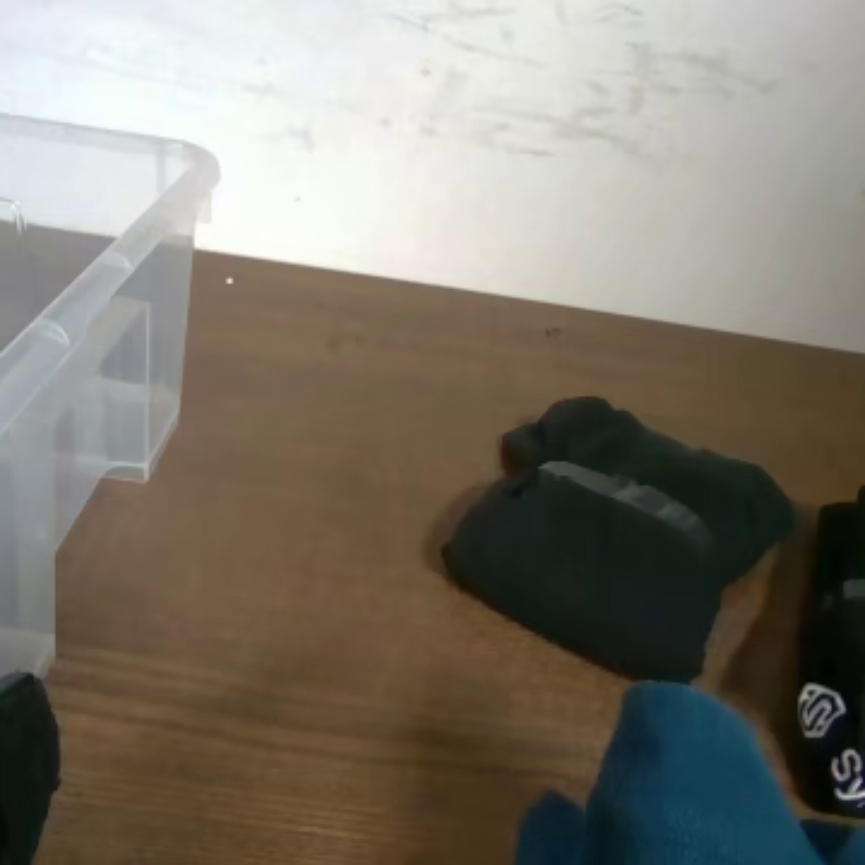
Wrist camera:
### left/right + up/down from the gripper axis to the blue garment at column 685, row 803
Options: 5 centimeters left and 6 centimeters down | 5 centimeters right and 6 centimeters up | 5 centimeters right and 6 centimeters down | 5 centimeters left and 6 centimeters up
5 centimeters right and 6 centimeters down

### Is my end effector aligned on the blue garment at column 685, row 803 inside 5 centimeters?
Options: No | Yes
No

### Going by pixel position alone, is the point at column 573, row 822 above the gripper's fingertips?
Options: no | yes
no

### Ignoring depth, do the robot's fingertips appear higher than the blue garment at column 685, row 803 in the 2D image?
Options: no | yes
yes

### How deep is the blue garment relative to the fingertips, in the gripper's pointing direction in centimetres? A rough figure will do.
4 centimeters

